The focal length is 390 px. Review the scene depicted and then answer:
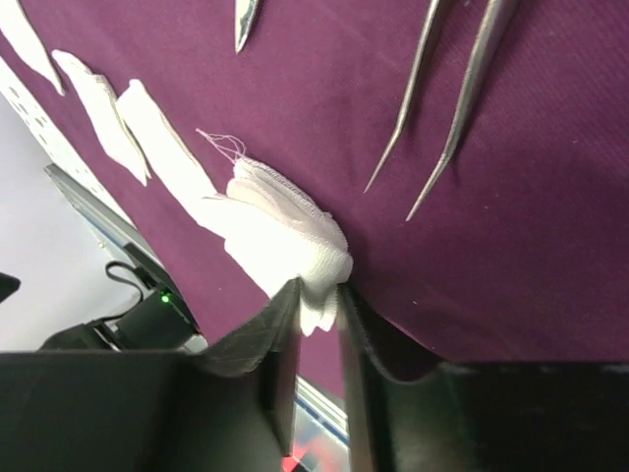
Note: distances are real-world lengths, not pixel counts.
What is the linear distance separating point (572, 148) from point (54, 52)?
0.228 metres

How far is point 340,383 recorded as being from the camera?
0.233 meters

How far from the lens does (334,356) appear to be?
20.8cm

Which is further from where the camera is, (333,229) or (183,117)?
(183,117)

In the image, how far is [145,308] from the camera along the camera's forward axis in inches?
14.99

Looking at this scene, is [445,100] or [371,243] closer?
[445,100]

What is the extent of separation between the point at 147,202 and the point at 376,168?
215 millimetres

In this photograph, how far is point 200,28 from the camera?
10.4cm

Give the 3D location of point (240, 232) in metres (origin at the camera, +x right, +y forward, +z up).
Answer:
(-0.031, 0.146, 0.004)

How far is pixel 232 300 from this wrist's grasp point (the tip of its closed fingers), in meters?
0.146

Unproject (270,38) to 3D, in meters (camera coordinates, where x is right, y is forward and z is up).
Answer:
(-0.012, 0.089, 0.047)

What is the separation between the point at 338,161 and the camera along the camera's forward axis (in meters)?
0.101

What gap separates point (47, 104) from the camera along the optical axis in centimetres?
26.7

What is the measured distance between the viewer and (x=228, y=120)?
0.125 m

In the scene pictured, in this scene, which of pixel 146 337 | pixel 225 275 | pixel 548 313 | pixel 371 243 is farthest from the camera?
pixel 146 337

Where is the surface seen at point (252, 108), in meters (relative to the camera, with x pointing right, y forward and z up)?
(-0.020, 0.112, 0.039)

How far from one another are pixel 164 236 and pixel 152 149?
0.390 ft

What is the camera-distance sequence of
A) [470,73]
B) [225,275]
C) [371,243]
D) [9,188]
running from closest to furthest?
[470,73], [371,243], [225,275], [9,188]

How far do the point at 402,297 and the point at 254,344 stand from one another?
2.21 inches

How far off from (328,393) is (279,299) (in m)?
0.188

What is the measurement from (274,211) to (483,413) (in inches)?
3.97

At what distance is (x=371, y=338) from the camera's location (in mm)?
88

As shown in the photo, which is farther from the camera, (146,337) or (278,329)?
(146,337)

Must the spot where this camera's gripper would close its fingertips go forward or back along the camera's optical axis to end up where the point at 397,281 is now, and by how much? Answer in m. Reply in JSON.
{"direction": "back", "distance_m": 0.031}

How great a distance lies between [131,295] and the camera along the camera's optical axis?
72.1 cm

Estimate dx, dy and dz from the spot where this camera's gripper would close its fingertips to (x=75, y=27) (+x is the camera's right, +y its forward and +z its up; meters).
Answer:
(-0.102, 0.010, 0.108)

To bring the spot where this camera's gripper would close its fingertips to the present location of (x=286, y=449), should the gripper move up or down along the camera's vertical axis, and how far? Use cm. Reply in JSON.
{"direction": "down", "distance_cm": 2.6}
